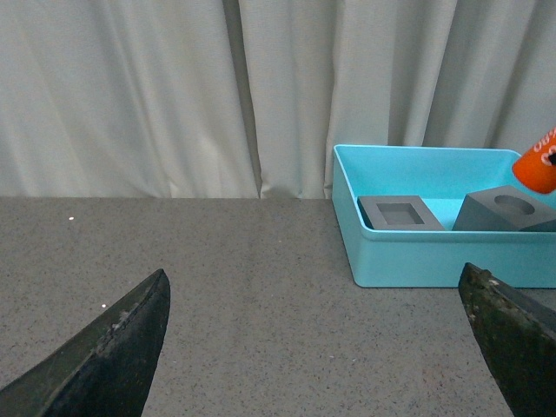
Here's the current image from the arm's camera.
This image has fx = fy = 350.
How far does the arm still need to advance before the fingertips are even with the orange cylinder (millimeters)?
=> 255 mm.
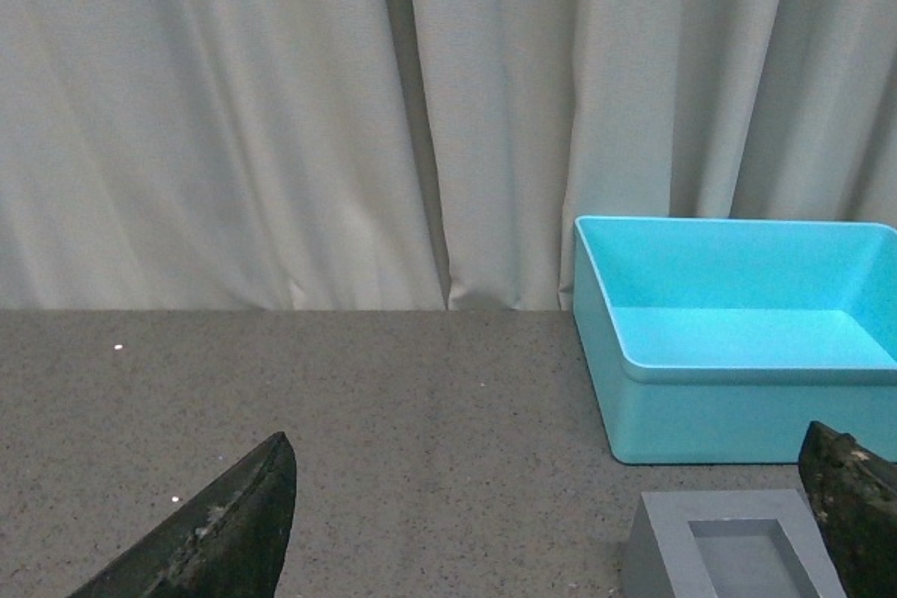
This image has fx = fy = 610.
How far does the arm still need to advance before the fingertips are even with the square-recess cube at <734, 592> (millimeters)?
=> 120 mm.
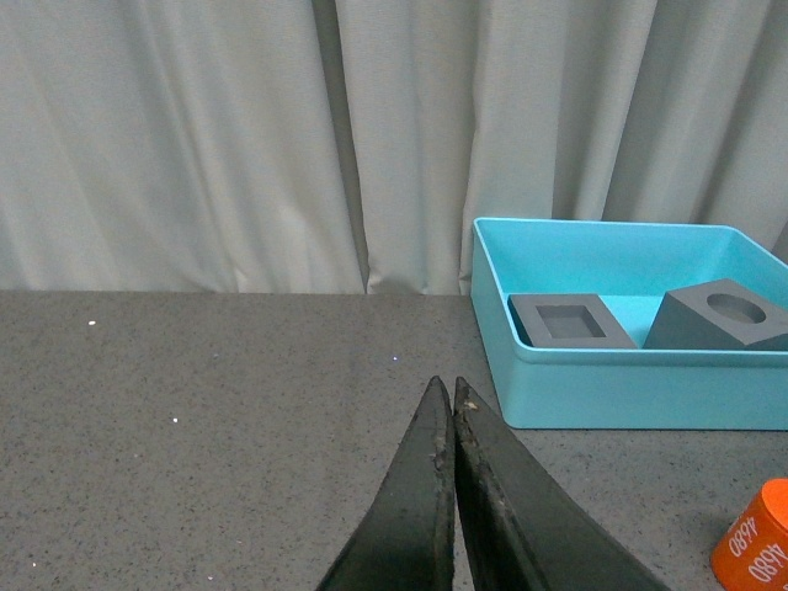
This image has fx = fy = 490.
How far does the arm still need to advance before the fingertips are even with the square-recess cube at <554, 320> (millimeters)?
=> 314 mm.
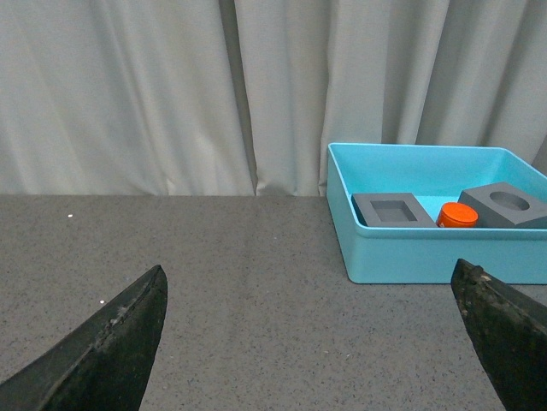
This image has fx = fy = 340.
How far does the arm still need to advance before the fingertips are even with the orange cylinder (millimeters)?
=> 330 mm.
